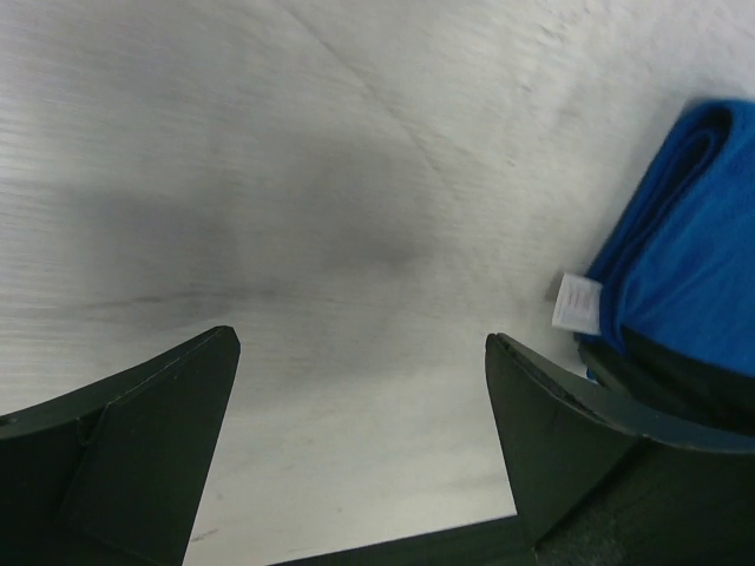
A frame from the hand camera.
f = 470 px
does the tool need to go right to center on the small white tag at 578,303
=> Yes
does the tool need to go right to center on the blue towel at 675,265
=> Yes
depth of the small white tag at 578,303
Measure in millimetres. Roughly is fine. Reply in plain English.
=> Estimated at 220 mm.
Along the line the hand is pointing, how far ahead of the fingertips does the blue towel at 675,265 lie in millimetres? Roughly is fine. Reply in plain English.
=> 72 mm along the approach axis.
